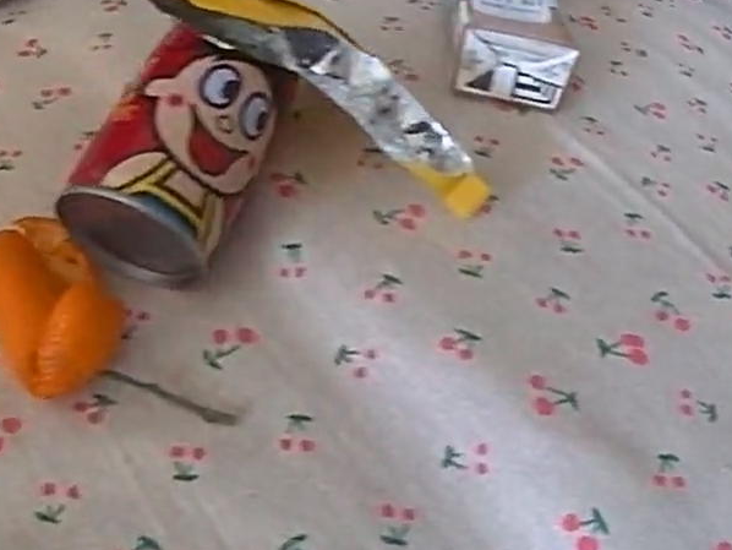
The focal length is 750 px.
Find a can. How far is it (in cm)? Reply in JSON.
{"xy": [157, 186], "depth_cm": 20.3}
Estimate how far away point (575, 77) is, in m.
0.31
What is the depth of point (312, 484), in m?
0.21
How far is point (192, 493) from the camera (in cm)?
20.7
